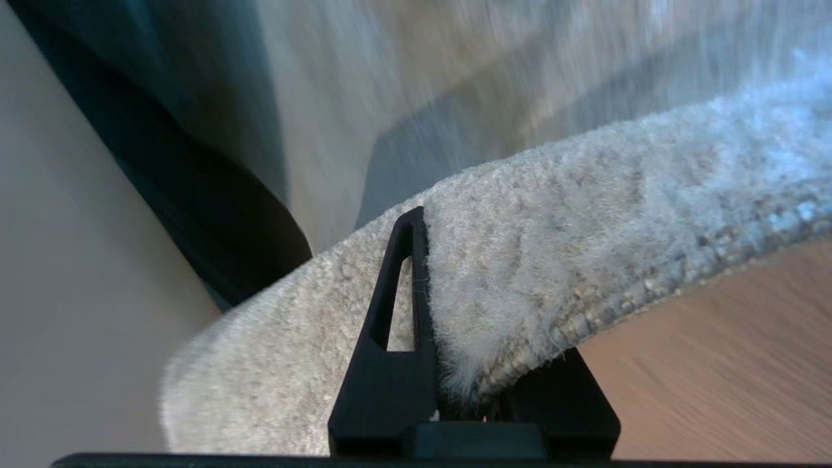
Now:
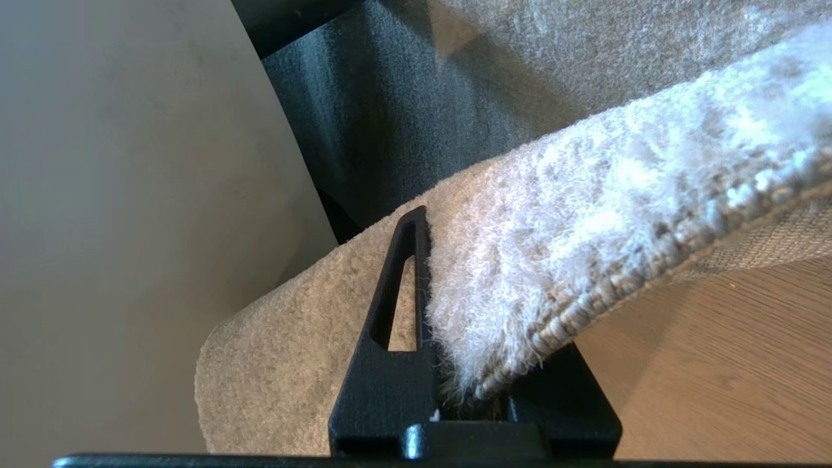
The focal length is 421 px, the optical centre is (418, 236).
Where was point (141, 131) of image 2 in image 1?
out of view
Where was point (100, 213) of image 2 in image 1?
out of view
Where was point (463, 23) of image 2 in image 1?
out of view
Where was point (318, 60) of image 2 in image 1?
out of view
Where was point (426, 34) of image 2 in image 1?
out of view
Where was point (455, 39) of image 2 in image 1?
out of view
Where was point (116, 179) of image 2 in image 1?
out of view
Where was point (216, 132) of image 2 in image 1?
out of view
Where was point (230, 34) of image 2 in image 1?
out of view
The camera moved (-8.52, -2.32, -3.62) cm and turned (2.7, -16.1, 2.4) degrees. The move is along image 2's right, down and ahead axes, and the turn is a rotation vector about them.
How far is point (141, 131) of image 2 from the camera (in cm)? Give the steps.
In image 1: out of view, so can't triangulate
Estimated depth ≈ 20.1 cm
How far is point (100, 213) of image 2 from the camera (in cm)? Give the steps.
In image 1: out of view, so can't triangulate
Estimated depth ≈ 19.9 cm
